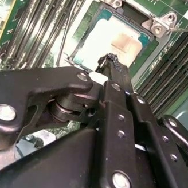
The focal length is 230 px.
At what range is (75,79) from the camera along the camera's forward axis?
11.2 centimetres

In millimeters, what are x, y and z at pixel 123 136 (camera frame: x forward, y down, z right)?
(85, 16, 11)

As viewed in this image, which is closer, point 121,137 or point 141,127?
point 121,137

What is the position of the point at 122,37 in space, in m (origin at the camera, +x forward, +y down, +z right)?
(0.185, -0.047, 0.023)

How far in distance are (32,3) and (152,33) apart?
0.329ft

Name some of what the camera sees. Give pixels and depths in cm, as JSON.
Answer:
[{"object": "cpu", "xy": [108, 38], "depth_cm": 18.6}]

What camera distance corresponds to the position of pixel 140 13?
18.1 cm

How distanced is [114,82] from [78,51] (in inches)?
2.96

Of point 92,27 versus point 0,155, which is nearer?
point 0,155

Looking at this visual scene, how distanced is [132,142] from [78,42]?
13.0 centimetres

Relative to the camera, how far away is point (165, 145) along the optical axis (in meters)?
0.093

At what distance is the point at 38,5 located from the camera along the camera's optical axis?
179 mm

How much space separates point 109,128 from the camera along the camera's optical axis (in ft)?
0.277

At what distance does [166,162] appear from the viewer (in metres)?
0.082

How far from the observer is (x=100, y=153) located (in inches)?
2.86

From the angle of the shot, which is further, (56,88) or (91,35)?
(91,35)

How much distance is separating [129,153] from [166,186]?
0.016 m

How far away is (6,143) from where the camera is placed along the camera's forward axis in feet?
0.233
